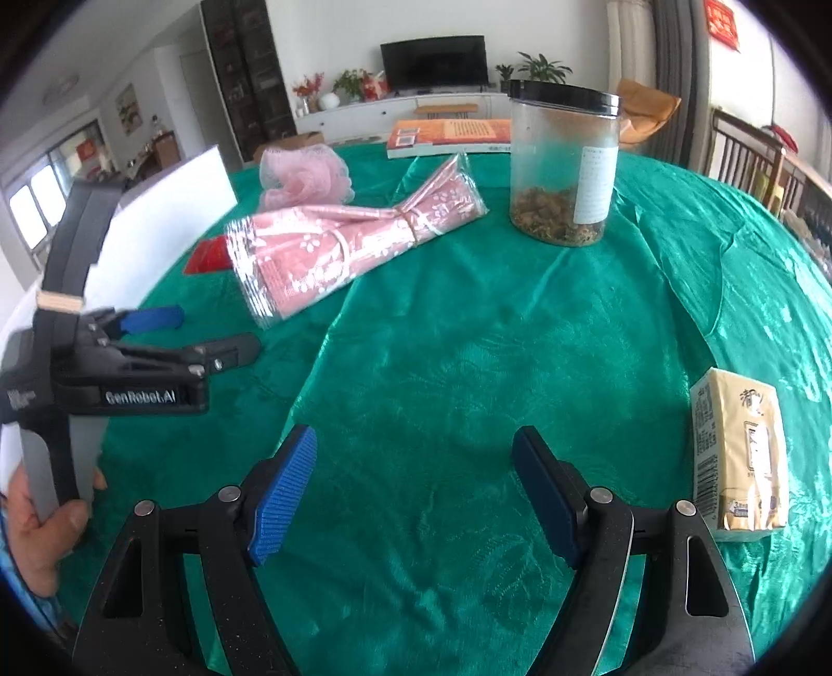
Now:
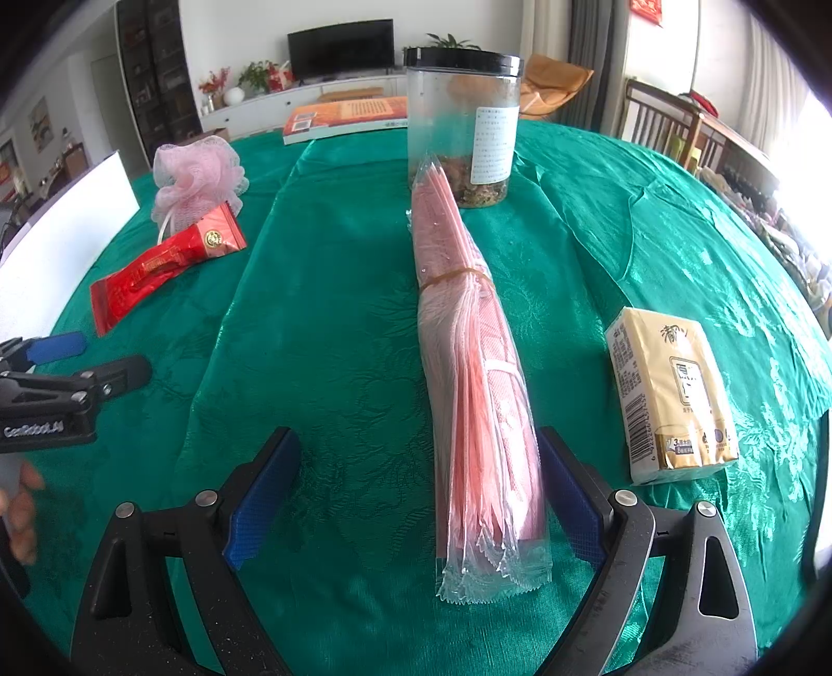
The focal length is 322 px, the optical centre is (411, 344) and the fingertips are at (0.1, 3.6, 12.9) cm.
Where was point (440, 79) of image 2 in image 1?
[545, 114]
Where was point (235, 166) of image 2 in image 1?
[343, 177]
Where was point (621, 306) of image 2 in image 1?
[708, 364]
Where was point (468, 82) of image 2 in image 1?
[572, 120]
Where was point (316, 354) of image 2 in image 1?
[425, 376]
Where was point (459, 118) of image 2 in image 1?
[563, 155]
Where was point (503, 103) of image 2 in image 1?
[605, 143]
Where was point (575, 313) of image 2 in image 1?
[665, 366]
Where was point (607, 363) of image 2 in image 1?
[687, 419]
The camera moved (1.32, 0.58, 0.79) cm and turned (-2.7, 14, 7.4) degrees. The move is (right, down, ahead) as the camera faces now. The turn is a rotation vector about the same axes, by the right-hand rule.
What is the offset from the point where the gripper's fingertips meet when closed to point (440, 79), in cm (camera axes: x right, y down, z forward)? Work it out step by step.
Same point in image 1: (545, 114)
Lens distortion: too large to triangulate
Depth ≈ 15.1 cm
Right of the camera ≈ 1.8 cm
Down from the camera ≈ -16.7 cm
From the fingertips = (right, down, depth) − fingertips = (1.8, -16.7, 15.1) − (0.1, 3.6, 12.9) = (1.7, -20.3, 2.2) cm
Between the fingers? no
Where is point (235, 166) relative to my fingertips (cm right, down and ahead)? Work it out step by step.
Same point in image 1: (343, 177)
Lens distortion: too large to triangulate
Depth ≈ 20.8 cm
Right of the camera ≈ -14.7 cm
Down from the camera ≈ -14.8 cm
From the fingertips = (right, down, depth) − fingertips = (-14.7, -14.8, 20.8) − (0.1, 3.6, 12.9) = (-14.8, -18.4, 7.9) cm
Between the fingers? no
